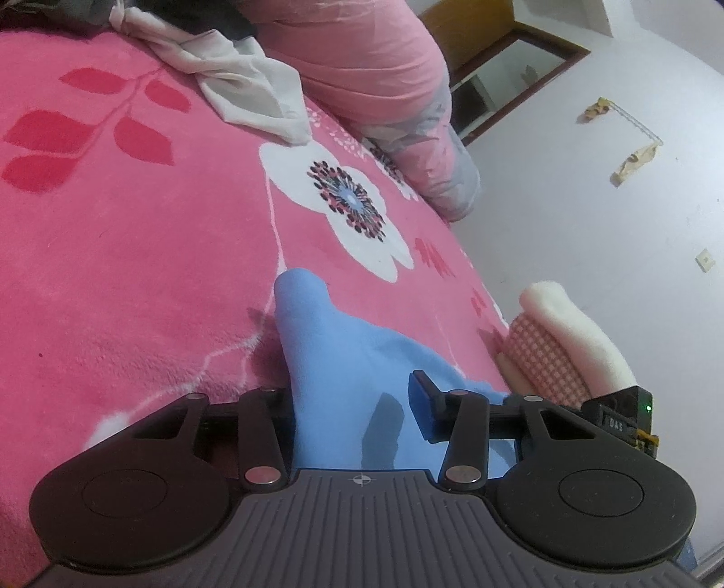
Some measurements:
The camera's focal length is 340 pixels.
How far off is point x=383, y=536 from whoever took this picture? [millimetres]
48 millimetres

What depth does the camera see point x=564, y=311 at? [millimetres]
423 millimetres

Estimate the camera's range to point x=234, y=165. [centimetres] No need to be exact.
23 centimetres

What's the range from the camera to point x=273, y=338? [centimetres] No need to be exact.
15 centimetres

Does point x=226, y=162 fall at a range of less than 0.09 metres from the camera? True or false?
False

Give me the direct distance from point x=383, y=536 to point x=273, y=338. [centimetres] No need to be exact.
11 centimetres

